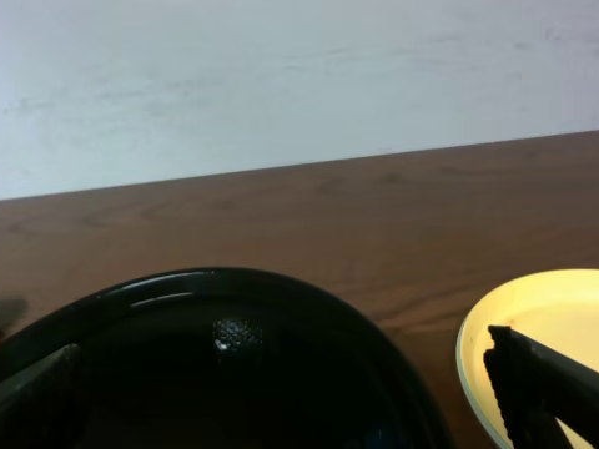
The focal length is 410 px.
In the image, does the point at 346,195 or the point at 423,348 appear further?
the point at 346,195

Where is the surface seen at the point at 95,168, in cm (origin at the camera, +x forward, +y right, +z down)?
(61.6, -32.0, -8.7)

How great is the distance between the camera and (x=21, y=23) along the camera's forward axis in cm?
50.6

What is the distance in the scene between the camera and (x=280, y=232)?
463mm

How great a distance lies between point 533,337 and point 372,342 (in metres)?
0.114

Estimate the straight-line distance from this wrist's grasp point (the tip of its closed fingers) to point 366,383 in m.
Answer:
0.205

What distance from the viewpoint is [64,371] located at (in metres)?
0.083

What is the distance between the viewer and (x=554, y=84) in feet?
1.871

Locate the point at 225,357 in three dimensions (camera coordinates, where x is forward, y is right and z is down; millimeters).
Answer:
(310, -57, 102)

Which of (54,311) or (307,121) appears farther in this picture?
(307,121)

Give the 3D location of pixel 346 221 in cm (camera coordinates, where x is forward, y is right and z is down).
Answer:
(46.7, 5.3, -0.4)

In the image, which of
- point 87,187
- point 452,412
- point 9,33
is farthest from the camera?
point 87,187

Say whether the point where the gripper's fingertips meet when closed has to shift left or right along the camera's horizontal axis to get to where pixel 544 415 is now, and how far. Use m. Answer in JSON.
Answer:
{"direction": "right", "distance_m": 0.054}

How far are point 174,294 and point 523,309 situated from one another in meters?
0.290

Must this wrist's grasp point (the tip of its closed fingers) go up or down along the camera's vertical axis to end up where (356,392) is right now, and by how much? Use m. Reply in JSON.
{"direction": "down", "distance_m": 0.078}

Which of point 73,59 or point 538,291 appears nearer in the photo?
point 538,291

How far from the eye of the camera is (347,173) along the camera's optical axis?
57.5 cm

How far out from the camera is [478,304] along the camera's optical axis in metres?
0.301

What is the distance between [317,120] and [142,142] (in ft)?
0.859

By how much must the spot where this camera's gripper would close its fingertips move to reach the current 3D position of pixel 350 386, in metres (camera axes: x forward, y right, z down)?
(0.184, 0.039, 0.076)

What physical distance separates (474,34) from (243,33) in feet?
0.980

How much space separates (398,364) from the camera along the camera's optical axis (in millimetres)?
272

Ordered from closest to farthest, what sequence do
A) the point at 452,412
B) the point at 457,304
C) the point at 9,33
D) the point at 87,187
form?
the point at 452,412, the point at 457,304, the point at 9,33, the point at 87,187

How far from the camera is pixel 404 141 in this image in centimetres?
60.1

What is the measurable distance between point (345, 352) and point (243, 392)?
7.9cm

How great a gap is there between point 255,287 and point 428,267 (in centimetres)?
16.2

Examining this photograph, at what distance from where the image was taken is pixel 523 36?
0.538m
